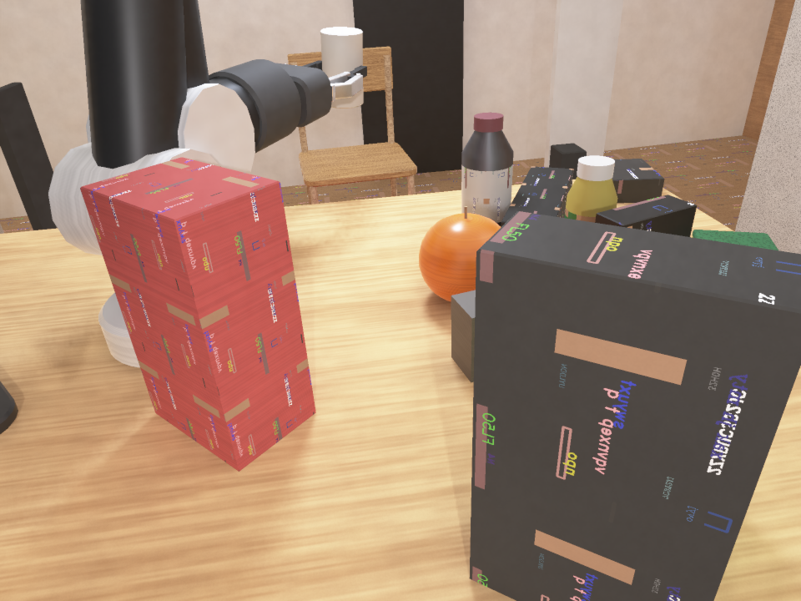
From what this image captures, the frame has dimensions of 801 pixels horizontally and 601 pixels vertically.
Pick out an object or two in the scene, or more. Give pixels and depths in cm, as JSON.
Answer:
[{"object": "bottle", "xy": [487, 169], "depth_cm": 59.3}]

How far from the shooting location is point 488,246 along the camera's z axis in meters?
0.195

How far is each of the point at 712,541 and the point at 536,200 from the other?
0.456m

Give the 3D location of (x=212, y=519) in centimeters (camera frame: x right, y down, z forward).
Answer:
(-10.4, 12.1, 32.1)

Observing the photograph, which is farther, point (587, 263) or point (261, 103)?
point (261, 103)

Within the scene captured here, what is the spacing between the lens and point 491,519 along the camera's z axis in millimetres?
254

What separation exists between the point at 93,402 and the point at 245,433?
0.145 meters

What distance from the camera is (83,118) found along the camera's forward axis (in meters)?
3.132

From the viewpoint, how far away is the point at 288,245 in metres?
0.330

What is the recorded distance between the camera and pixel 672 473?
196 millimetres

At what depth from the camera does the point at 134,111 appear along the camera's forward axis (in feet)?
1.270

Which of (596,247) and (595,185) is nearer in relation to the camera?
(596,247)

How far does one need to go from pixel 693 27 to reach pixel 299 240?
387.4cm

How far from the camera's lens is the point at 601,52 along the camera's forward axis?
2057mm

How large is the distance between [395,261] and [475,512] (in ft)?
1.175

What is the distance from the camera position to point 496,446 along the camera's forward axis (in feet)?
0.760

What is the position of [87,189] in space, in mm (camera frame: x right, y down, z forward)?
(-170, -60, 315)

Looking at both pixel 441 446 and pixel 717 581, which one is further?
pixel 441 446
